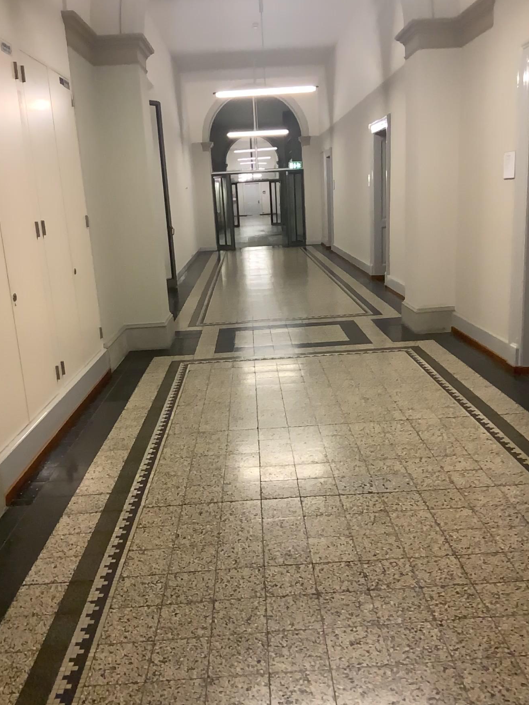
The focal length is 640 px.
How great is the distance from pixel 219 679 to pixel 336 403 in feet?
8.73

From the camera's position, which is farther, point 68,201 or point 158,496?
point 68,201

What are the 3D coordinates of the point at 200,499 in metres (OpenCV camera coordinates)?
(-0.32, 0.75, 3.26)

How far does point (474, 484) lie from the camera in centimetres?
325

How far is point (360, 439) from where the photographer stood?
12.9 feet

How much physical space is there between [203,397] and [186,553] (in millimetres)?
2038

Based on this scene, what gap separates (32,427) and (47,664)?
1786 millimetres

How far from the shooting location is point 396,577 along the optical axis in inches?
99.4

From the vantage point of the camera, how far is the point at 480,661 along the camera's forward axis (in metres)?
2.07

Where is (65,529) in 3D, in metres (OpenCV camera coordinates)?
(-0.94, 0.83, 3.03)

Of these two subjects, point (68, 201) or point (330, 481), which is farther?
point (68, 201)

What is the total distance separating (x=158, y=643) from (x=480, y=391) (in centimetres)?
315

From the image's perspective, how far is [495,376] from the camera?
16.2 feet

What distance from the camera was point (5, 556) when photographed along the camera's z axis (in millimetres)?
2857

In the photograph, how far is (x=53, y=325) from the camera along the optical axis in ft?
14.5

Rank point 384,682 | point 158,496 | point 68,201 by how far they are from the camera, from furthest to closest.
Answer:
point 68,201 > point 158,496 > point 384,682

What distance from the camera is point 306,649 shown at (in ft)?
7.11

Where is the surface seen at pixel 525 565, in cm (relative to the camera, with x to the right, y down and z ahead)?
(104, 85, 255)

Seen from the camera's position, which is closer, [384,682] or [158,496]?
[384,682]

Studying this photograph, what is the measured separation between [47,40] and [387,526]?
13.5 ft

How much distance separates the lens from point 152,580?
8.58 ft

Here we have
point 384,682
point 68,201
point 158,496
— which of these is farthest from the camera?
point 68,201

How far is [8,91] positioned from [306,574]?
3071mm
